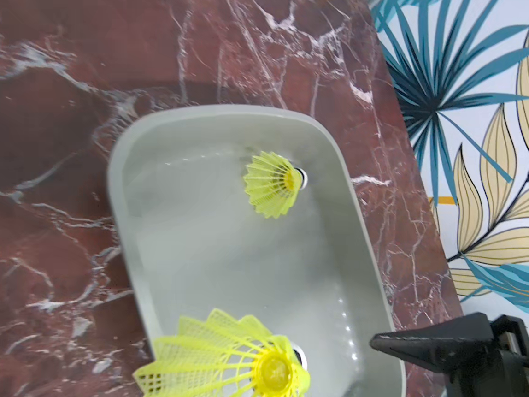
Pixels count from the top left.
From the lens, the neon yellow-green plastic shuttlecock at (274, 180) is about 13.5 in away.
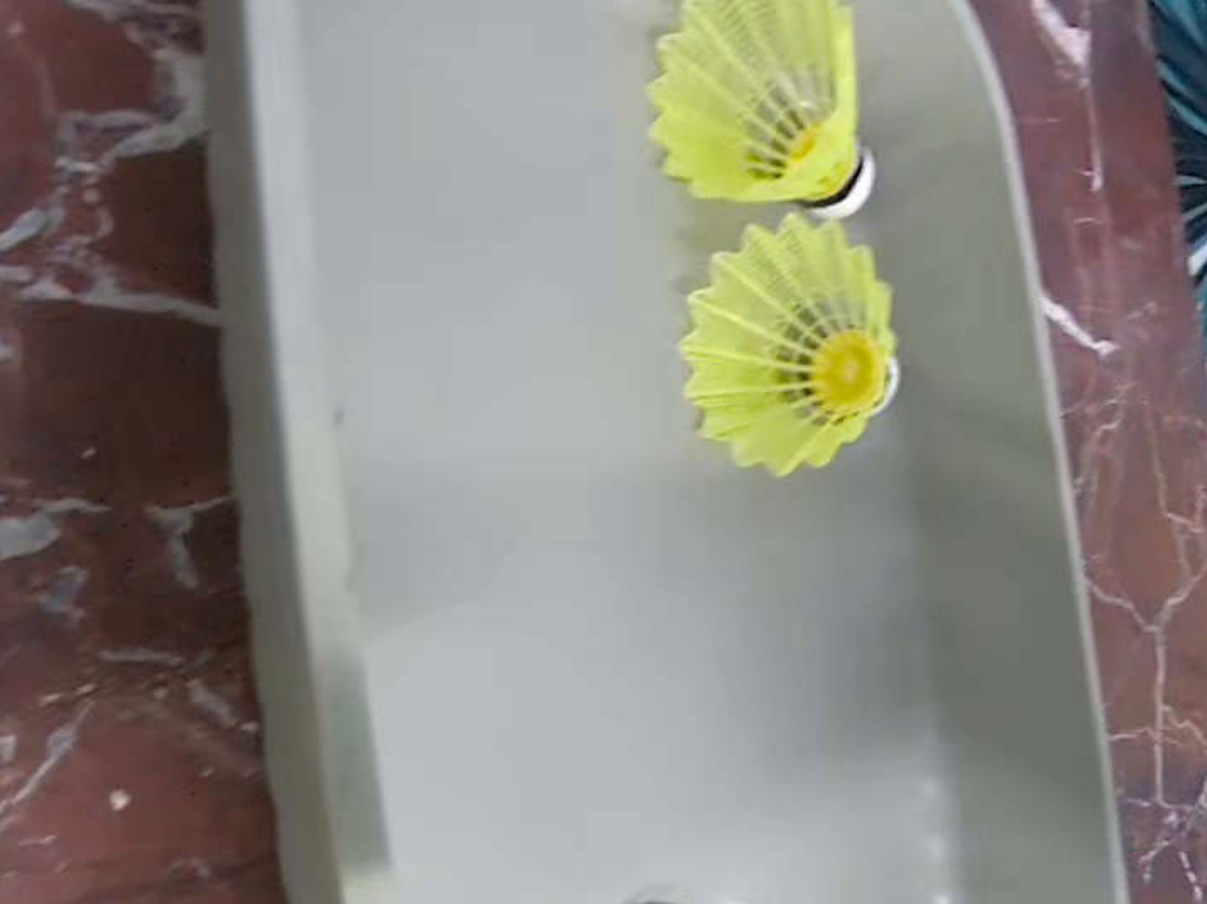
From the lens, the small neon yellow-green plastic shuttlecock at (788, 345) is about 13.1 in away.
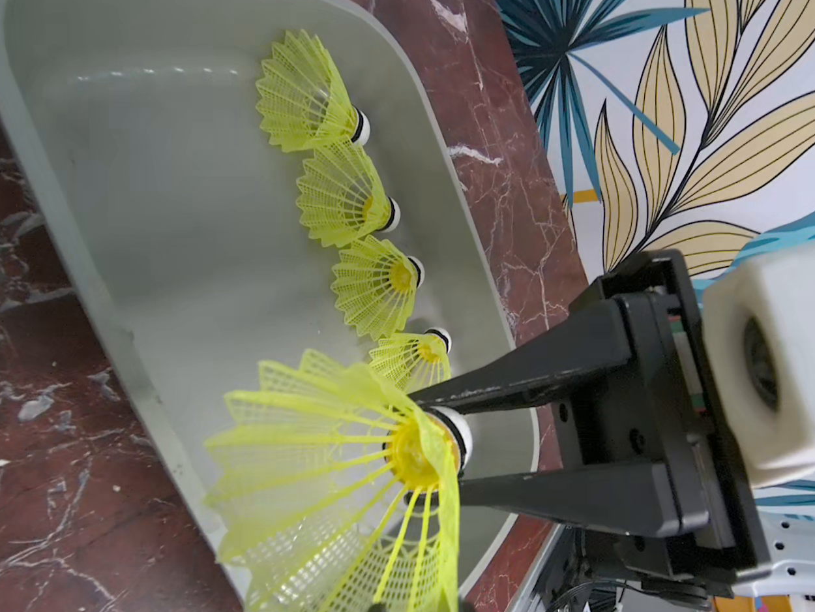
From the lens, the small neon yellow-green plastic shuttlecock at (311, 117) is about 11.7 in away.
